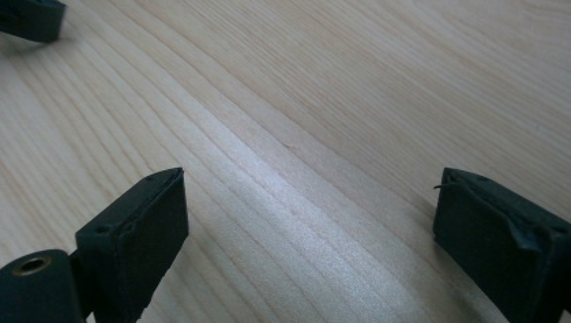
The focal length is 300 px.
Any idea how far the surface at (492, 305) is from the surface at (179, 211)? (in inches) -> 4.0
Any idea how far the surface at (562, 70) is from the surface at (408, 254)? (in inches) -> 4.5
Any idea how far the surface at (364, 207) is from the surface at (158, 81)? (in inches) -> 4.5
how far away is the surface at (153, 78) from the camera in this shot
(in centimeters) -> 14.8
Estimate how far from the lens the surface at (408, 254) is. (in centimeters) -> 10.0
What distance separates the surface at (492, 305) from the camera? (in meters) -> 0.093
